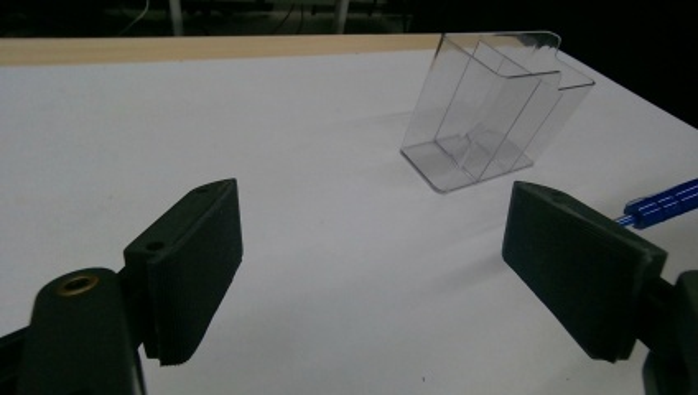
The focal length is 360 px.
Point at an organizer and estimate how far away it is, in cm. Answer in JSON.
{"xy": [502, 94], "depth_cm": 22.3}
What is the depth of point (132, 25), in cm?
154.8
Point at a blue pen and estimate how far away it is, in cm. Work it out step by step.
Pixel: (657, 208)
Edge pixels: (654, 195), (663, 219)
Size in the image = sqrt((663 - 654)^2 + (219 - 195)^2) = 26 px
Actual size: about 1.2 cm
Depth = focal length * actual size / size in the image = 360 * 1.2 / 26 = 16.6 cm
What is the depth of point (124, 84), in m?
0.306
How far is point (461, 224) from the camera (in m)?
0.267
